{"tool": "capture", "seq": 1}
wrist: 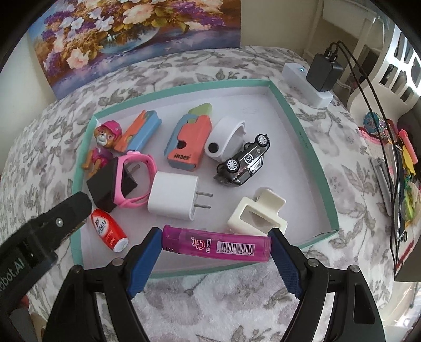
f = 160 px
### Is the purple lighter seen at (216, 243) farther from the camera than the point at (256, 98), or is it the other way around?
the point at (256, 98)

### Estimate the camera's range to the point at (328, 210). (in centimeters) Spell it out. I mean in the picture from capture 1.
fourteen centimetres

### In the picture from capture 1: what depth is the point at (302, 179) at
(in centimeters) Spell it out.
eighteen centimetres

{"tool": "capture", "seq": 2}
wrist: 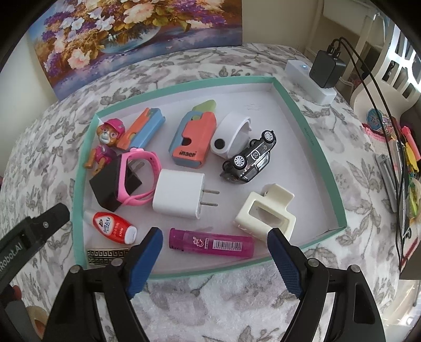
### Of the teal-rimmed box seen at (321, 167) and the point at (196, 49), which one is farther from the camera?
the point at (196, 49)

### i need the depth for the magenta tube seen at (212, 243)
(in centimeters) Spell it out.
fourteen centimetres

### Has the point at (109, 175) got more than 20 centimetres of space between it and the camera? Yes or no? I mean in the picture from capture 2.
no

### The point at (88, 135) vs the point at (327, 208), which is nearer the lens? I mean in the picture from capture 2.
the point at (327, 208)

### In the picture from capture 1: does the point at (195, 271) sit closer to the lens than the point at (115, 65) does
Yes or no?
yes

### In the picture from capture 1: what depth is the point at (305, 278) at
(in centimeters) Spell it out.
six centimetres

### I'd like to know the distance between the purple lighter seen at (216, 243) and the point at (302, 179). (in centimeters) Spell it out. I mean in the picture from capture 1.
fourteen centimetres

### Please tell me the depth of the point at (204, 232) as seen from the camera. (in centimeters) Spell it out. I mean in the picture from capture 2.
fifteen centimetres

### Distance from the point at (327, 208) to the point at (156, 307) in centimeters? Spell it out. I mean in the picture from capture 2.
twenty-two centimetres

